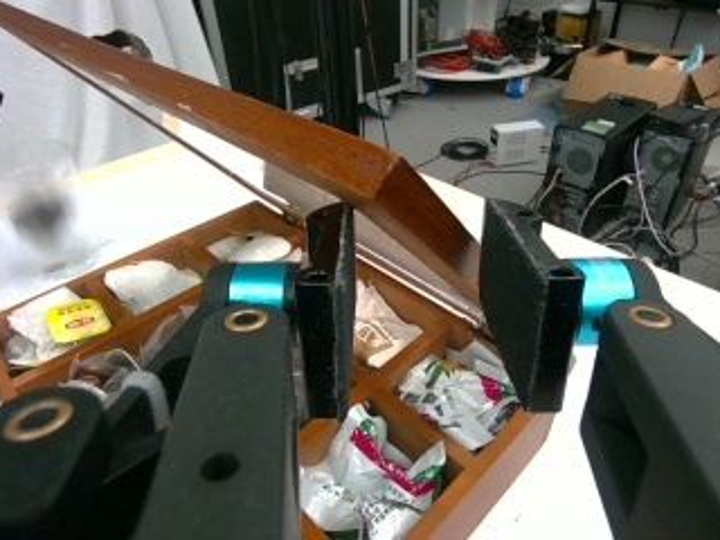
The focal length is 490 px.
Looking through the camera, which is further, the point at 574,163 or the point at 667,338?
the point at 574,163

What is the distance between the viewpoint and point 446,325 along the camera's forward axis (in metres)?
0.26

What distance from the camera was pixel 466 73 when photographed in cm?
257.5

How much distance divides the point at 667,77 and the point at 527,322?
7.974 ft

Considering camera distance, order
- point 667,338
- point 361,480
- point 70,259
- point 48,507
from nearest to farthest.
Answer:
1. point 48,507
2. point 667,338
3. point 361,480
4. point 70,259

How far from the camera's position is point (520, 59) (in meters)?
2.73

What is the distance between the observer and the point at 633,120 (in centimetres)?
143.6

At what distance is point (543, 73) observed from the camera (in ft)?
9.52

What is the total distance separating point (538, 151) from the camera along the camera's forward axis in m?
1.99

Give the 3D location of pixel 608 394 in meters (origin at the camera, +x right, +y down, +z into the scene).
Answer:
(0.039, 0.019, 0.074)

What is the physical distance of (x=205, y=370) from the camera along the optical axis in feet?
0.21

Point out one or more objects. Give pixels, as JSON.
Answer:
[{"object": "hinged lid", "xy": [244, 118]}]

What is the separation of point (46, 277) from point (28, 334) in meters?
0.15

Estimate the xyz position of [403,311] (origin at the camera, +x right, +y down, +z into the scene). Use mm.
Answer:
(26, 24, 283)

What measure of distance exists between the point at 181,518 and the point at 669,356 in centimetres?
6.0

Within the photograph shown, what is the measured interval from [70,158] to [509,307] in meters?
0.40

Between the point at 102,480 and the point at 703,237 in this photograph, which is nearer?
the point at 102,480

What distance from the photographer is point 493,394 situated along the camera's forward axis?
225 millimetres
